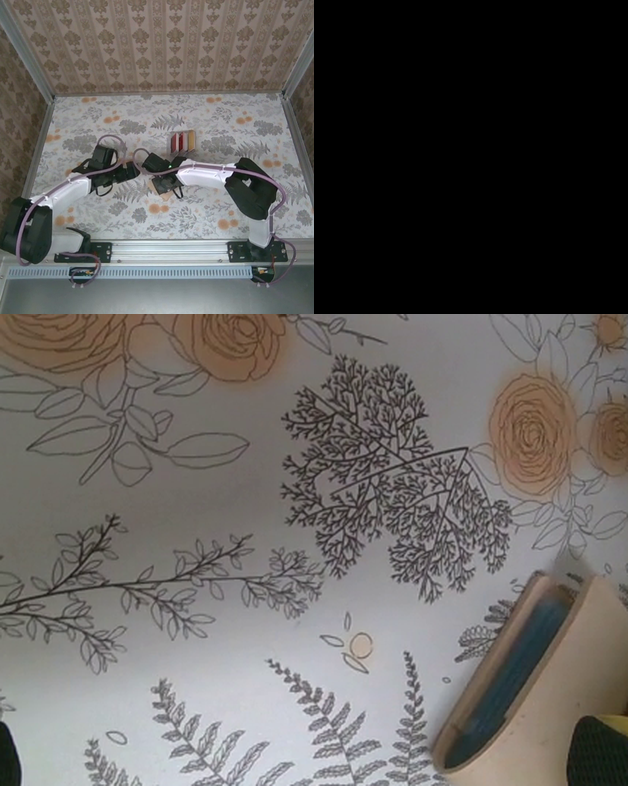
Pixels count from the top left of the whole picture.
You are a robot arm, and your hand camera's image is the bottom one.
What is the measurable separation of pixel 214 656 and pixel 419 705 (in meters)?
0.067

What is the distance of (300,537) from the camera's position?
0.150 meters

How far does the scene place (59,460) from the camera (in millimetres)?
120

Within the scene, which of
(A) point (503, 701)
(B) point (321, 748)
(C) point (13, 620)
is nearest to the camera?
(C) point (13, 620)

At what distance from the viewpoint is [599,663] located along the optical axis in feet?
0.607

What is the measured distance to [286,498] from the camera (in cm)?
14.7

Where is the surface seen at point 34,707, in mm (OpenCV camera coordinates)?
(-61, 34, 120)

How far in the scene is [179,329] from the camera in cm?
13.1

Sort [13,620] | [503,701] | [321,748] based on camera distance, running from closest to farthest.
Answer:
[13,620]
[321,748]
[503,701]

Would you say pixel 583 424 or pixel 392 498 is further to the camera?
pixel 583 424

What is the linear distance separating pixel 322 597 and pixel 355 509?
0.084 feet

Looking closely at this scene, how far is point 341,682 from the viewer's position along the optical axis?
6.23 inches

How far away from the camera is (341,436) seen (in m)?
0.154

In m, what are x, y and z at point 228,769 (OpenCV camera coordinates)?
(-0.021, 0.055, 0.143)

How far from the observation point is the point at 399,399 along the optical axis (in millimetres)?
162

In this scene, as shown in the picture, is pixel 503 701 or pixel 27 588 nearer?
pixel 27 588

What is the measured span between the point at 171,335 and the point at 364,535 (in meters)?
0.072

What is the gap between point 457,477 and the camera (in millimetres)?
174

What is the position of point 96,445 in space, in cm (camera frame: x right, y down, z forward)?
(-4.8, -2.3, 12.3)

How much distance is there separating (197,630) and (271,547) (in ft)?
0.091

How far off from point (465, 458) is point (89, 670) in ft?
0.397

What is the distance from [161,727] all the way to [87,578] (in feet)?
0.131
